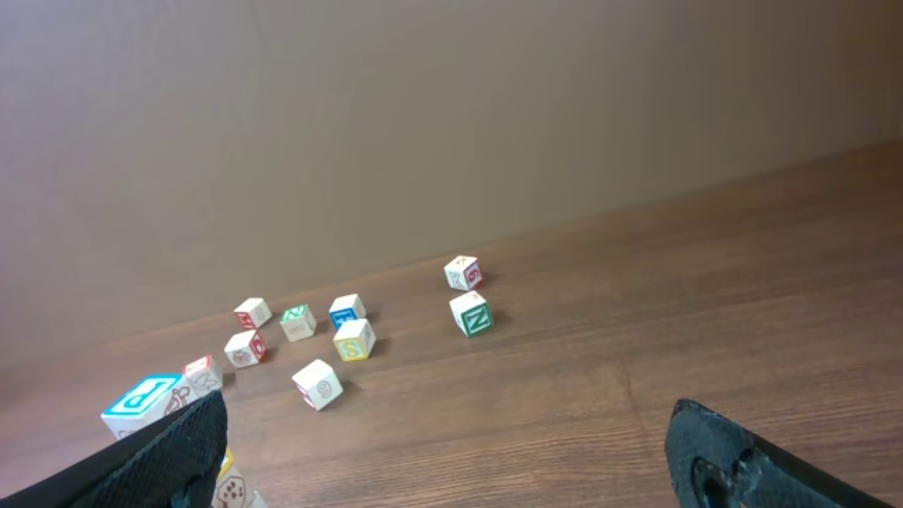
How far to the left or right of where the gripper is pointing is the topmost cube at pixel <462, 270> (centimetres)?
For the topmost cube at pixel <462, 270>: 1.4 centimetres right.

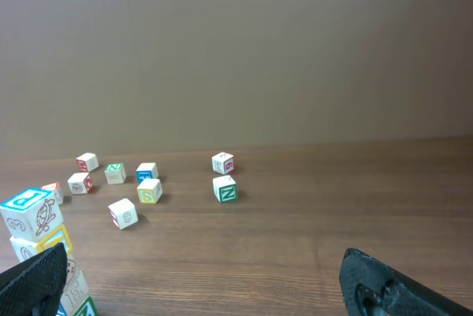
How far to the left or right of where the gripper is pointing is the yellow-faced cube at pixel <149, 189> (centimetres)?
For the yellow-faced cube at pixel <149, 189>: 9.1 centimetres left.

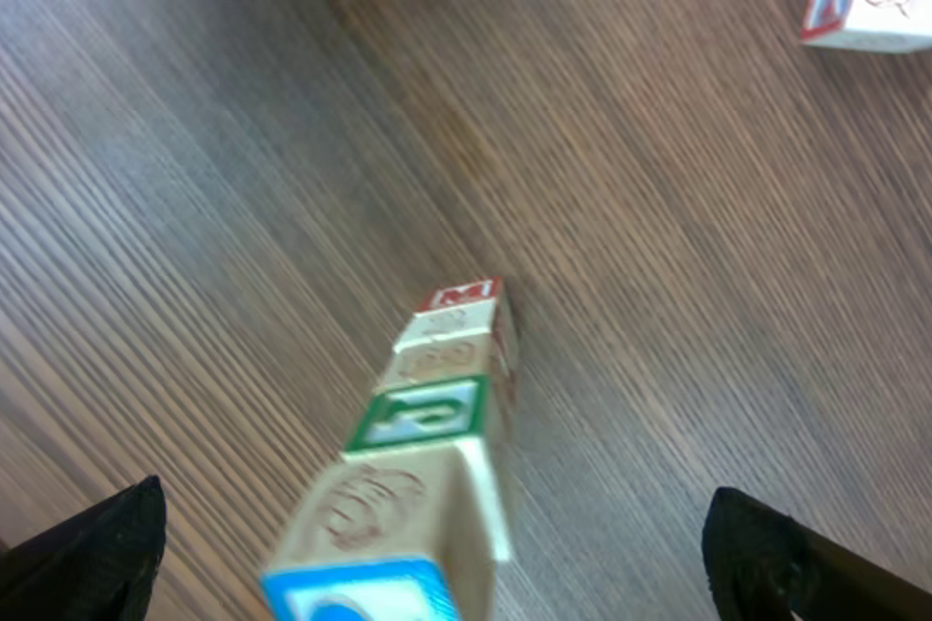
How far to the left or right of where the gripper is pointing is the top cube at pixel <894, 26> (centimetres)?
For the top cube at pixel <894, 26>: 12.4 centimetres right.

